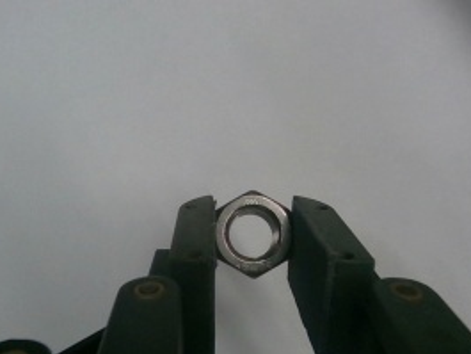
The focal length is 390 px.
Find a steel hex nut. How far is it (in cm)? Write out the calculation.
Location: (253, 203)
Edge pixels: (254, 193), (254, 276)
Apparent span = 276 - 193 = 83 px
True span ≈ 2.2 cm
Distance from the camera = focal length · true span / apparent span = 390 · 2.2 / 83 = 10.3 cm
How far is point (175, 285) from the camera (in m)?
0.07
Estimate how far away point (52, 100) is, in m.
0.16
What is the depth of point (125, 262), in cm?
14.2
